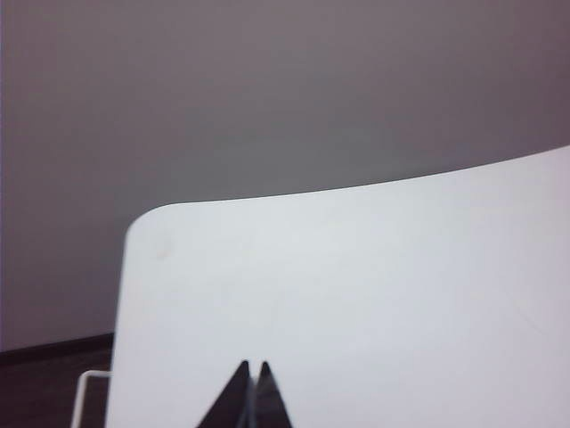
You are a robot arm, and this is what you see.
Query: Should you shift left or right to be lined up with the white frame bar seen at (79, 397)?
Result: Left.
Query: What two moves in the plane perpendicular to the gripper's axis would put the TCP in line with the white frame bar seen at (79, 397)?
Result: 16.6 cm left, then 21.2 cm down.
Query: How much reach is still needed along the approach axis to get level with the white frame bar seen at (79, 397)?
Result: 15.2 cm.
